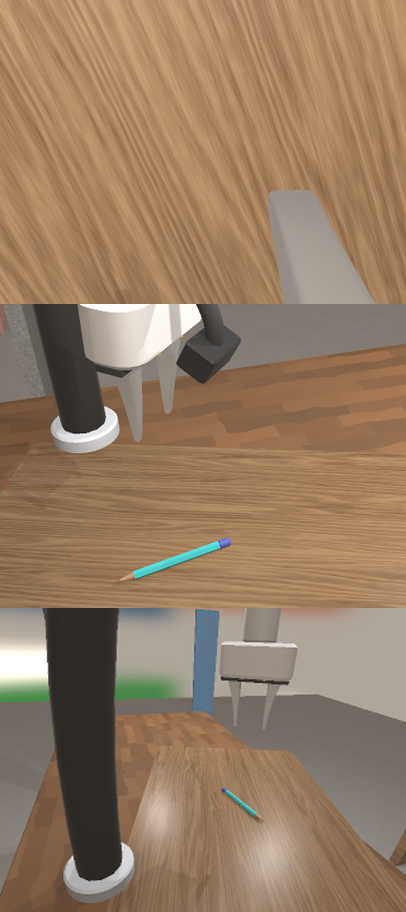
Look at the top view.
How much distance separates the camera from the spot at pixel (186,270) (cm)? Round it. About 32 centimetres.
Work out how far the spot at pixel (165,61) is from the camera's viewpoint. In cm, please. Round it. That's 27 centimetres.
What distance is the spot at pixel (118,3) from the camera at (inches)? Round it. The spot at pixel (118,3) sits about 10 inches away.
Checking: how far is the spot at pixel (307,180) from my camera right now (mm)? Close to 302 millimetres.
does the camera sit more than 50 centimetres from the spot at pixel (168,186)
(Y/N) N
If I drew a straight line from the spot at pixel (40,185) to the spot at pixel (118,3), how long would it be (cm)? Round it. Roughly 9 centimetres.
